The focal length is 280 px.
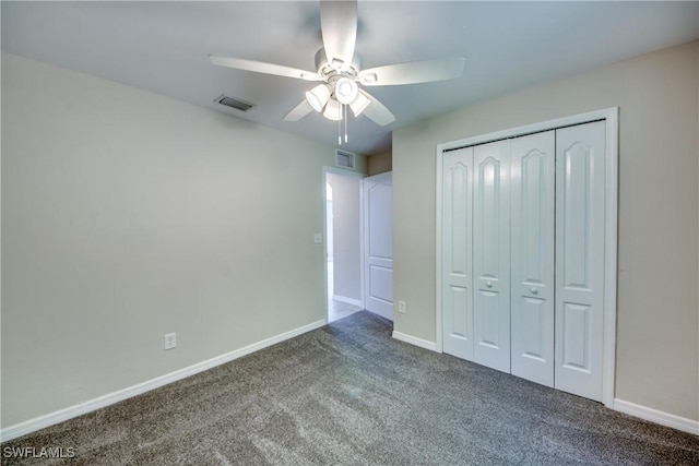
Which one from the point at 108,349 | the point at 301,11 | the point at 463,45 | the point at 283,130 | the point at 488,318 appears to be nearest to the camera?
the point at 301,11

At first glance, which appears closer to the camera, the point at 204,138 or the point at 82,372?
the point at 82,372

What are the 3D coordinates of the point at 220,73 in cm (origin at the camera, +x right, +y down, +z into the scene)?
(-90, -111, 194)

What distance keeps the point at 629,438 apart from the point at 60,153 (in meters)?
3.99

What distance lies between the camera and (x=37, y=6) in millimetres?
1351

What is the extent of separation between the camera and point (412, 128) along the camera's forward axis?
2.90 m

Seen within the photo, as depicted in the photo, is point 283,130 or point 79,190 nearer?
point 79,190

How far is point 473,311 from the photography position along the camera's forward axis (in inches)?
101

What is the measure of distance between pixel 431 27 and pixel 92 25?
1.82 metres

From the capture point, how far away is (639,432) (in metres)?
1.69

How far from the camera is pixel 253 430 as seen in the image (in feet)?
5.79

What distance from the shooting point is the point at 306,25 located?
1.48m

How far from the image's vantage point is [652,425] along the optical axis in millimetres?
1749

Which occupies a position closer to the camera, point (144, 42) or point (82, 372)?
point (144, 42)

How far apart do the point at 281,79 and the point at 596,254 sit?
8.39ft

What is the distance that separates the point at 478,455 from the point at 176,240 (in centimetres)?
260

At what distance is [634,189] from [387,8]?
1916mm

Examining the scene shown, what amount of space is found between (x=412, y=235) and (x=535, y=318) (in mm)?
1283

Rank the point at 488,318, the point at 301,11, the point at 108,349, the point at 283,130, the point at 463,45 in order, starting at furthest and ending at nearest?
the point at 283,130 > the point at 488,318 > the point at 108,349 > the point at 463,45 > the point at 301,11

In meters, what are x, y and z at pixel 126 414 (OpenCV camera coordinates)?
(-1.54, 1.25, 1.91)

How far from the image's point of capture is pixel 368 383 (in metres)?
2.25

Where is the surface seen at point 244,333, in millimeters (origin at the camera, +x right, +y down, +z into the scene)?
(-1057, 1008, 2779)

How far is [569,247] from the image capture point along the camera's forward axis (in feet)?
6.71
